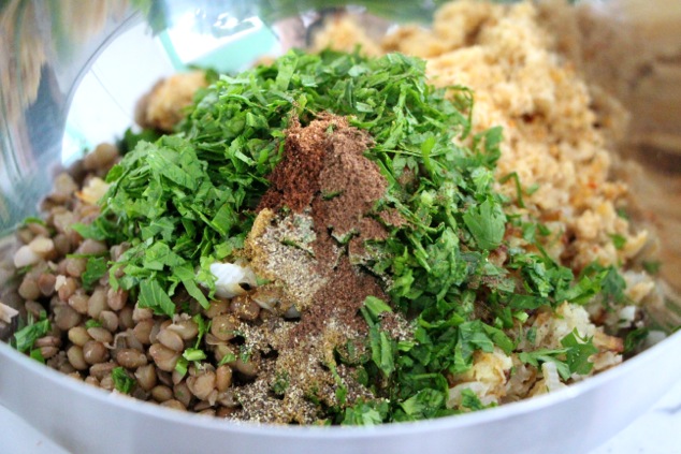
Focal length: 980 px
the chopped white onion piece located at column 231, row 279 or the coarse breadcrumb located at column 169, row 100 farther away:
coarse breadcrumb
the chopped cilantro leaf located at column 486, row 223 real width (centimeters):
1.0
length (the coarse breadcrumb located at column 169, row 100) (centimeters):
2.2
